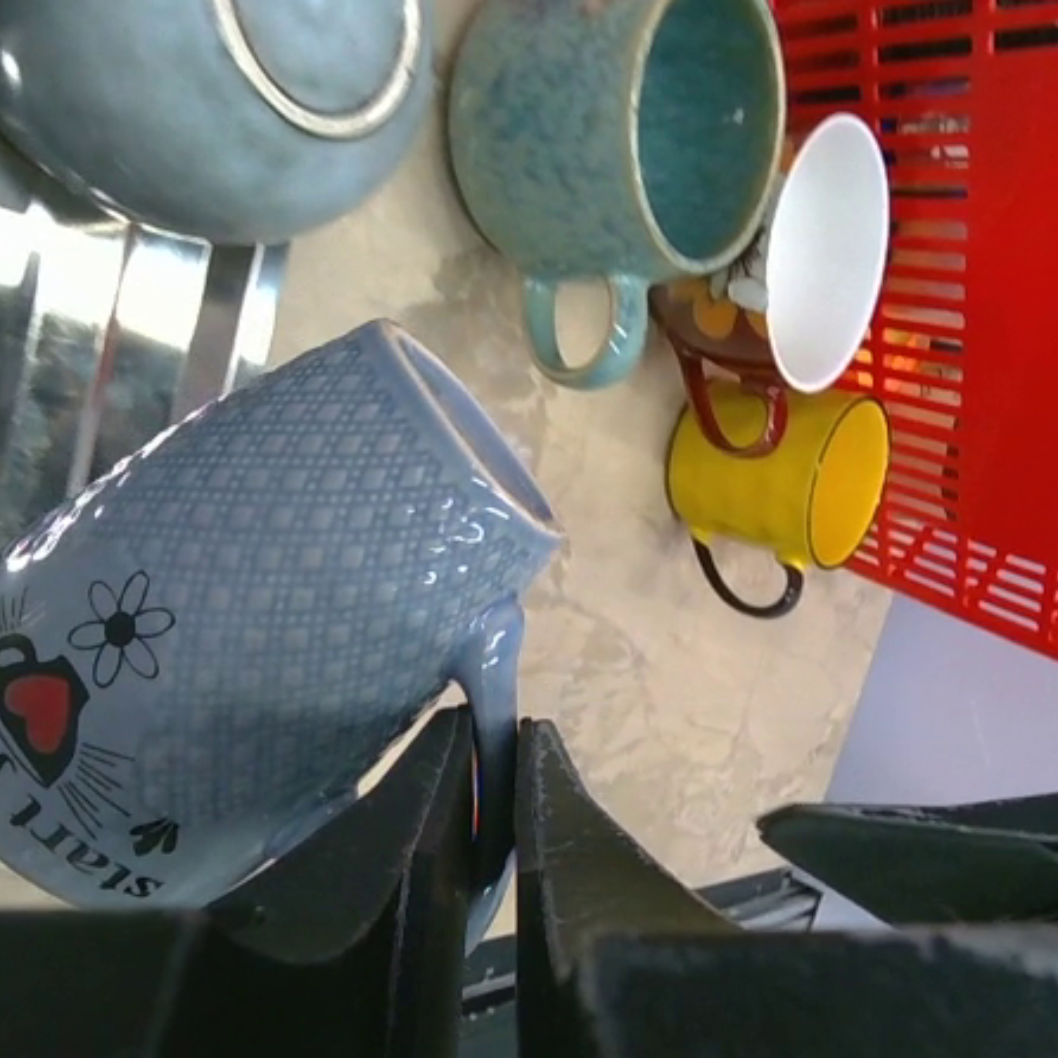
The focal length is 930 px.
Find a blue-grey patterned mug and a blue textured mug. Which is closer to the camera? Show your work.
Blue-grey patterned mug: pixel (164, 682), depth: about 12.4 cm
Blue textured mug: pixel (613, 124), depth: about 26.9 cm
Compare the depths: 12.4 < 26.9
Answer: blue-grey patterned mug
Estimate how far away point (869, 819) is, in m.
0.215
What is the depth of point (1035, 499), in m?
0.477
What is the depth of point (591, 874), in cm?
8.4
